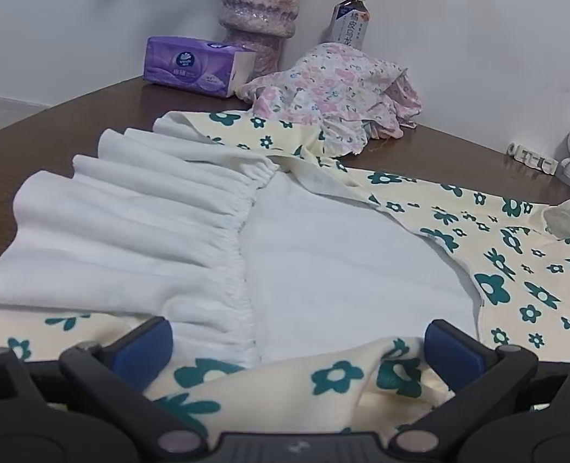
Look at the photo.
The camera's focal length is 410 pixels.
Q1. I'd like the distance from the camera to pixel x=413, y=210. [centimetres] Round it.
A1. 32cm

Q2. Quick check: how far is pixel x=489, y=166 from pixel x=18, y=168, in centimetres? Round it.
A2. 62cm

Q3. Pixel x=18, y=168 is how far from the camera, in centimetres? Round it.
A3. 25cm

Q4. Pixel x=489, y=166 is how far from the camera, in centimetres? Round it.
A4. 58cm

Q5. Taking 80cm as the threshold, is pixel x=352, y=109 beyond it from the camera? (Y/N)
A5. N

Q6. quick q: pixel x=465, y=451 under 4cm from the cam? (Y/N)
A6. N

